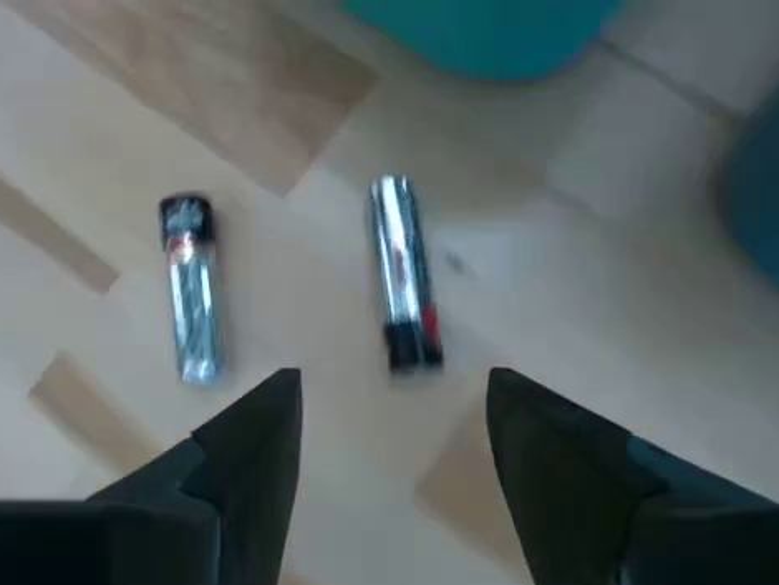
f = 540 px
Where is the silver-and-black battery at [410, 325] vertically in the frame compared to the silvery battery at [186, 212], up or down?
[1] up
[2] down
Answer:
2
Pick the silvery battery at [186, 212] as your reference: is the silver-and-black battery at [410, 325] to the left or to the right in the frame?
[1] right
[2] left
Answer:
1
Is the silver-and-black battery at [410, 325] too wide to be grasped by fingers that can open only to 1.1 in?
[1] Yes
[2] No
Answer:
2
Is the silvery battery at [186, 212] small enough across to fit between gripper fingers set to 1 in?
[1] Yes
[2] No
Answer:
1
